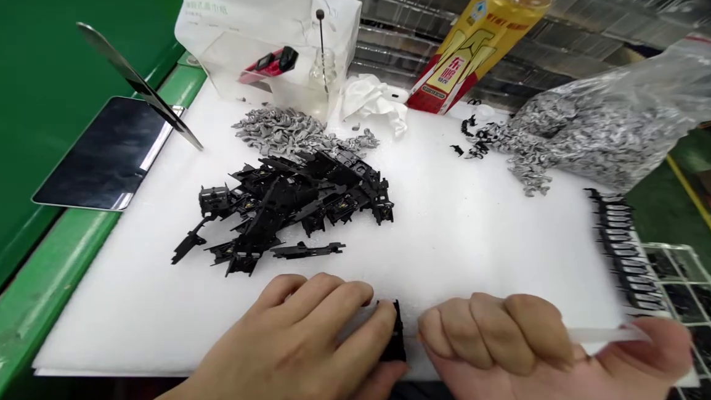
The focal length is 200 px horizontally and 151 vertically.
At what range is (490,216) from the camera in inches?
9.51

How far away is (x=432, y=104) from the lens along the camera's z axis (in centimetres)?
28.3

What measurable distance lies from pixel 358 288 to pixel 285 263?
0.07m

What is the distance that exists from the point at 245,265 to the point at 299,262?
4.3 centimetres

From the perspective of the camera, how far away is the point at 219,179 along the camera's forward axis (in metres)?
0.18

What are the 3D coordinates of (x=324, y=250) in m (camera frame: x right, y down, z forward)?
(-0.028, 0.058, 0.162)

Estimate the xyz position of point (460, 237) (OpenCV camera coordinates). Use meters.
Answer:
(0.113, 0.055, 0.220)

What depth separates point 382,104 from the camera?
24.0 cm

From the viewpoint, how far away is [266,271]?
157mm

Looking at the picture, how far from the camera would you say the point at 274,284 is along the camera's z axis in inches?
5.28

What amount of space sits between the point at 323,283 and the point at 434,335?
3.56 inches

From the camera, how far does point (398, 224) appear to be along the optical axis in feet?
0.68

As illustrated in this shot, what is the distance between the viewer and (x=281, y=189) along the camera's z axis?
0.486 ft

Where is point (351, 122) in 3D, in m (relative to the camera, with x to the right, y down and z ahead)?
(-0.007, -0.124, 0.249)

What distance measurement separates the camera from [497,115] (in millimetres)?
356

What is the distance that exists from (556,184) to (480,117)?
173 mm

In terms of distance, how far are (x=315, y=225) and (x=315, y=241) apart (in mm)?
23

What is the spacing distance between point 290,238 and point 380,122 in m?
0.21
